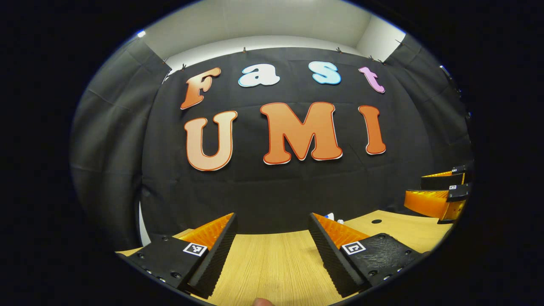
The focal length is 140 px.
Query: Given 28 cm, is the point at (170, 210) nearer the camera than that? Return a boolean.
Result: False
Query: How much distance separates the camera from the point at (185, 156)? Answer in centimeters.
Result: 47.1 cm, roughly.
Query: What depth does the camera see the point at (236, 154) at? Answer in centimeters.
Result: I'd say 46.1 cm.
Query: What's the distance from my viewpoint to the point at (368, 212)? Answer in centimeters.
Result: Close to 42.3 cm.
